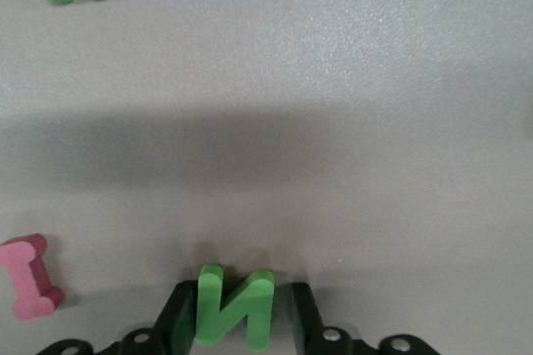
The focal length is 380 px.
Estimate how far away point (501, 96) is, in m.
0.14
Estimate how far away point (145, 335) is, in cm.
11.7
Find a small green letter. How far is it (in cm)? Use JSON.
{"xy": [251, 299], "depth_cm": 14.7}
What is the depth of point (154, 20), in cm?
13.6
